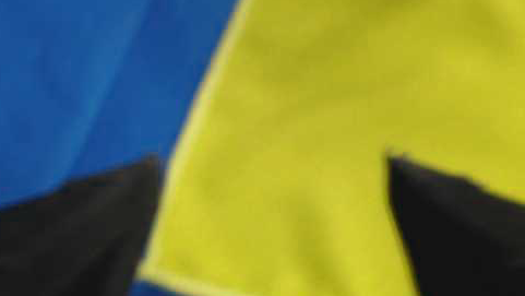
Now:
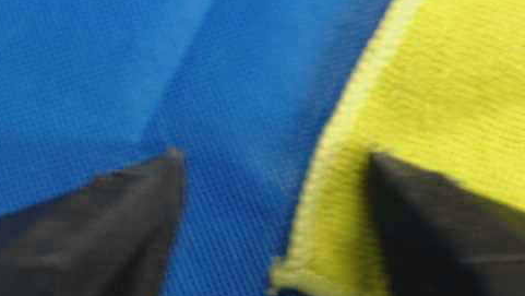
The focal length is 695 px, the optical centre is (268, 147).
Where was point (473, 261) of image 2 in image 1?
on the gripper
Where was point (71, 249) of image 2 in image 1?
on the gripper
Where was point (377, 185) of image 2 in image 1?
on the gripper
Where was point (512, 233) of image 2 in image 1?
on the gripper
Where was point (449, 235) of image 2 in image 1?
on the gripper
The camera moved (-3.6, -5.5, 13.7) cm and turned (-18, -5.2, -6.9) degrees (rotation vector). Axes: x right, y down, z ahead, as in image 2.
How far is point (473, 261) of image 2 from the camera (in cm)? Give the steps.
In image 1: it moves with the camera, so can't triangulate
Estimated depth ≈ 9.6 cm
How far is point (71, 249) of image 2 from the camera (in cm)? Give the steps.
In image 1: it moves with the camera, so can't triangulate
Estimated depth ≈ 9.9 cm
